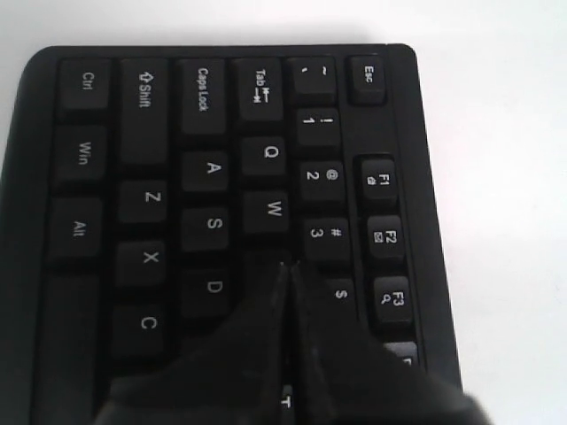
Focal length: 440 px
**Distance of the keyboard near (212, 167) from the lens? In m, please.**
0.140 metres

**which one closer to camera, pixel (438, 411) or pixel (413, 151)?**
pixel (438, 411)

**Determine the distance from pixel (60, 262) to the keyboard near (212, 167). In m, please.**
0.053 metres

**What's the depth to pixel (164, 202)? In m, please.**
0.136 metres

